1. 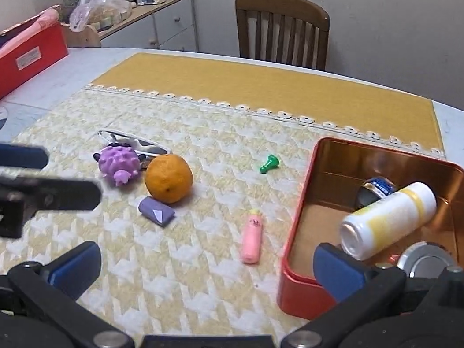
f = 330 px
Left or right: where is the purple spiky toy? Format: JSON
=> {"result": "left"}
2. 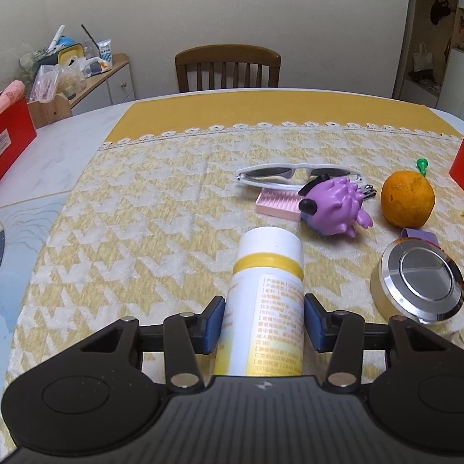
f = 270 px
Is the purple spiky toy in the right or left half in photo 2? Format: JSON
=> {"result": "right"}
